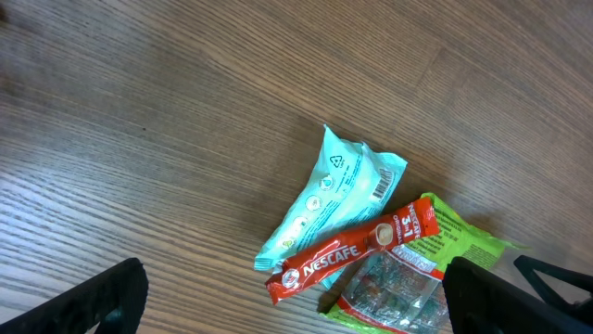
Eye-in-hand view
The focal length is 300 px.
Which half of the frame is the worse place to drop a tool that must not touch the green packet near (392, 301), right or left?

Right.

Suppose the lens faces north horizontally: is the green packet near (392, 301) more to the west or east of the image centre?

East.

